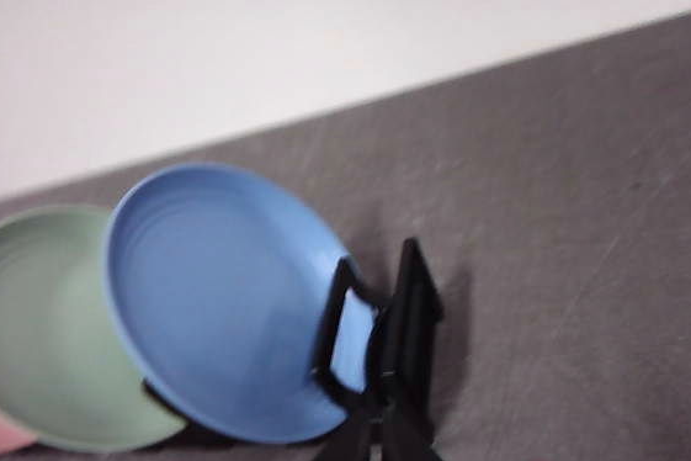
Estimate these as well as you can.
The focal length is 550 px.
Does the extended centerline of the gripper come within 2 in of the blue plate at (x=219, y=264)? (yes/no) no
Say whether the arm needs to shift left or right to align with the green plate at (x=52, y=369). left
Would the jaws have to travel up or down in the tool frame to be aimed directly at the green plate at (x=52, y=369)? down
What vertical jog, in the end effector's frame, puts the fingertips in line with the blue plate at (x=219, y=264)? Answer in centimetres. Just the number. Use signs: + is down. 4.6
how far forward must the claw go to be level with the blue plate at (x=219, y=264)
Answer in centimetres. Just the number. 25.7
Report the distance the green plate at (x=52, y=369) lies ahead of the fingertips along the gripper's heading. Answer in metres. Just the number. 0.243
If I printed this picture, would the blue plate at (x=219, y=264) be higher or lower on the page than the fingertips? higher
